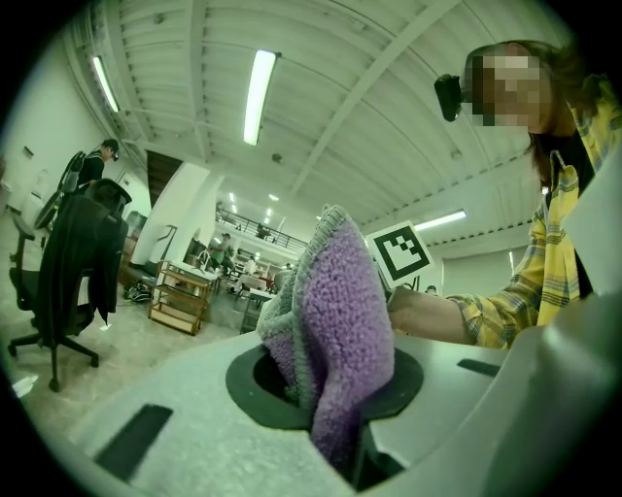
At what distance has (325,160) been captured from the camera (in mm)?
2157

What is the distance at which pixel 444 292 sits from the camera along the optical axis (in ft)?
10.34

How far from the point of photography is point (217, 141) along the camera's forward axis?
6.753 ft

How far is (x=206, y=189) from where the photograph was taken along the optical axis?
2252 millimetres

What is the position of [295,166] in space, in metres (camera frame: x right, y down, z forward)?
(-0.374, -1.489, 2.427)

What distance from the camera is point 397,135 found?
141.7cm

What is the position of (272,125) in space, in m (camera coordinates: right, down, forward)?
(-0.637, -1.786, 1.708)

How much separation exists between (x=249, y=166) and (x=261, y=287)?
9.341 ft

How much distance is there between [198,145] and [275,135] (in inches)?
58.70

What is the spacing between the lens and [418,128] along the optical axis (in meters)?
1.22

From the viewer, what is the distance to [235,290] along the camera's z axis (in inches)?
130.11

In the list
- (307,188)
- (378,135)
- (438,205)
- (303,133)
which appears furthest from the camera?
(307,188)

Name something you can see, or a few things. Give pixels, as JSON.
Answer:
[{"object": "purple cloth", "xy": [335, 319]}]

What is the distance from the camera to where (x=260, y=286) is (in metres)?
3.56

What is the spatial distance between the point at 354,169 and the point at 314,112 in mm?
1059

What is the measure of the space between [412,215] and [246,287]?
4.16m

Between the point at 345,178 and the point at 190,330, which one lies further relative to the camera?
the point at 345,178

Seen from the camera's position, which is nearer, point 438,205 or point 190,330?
point 190,330
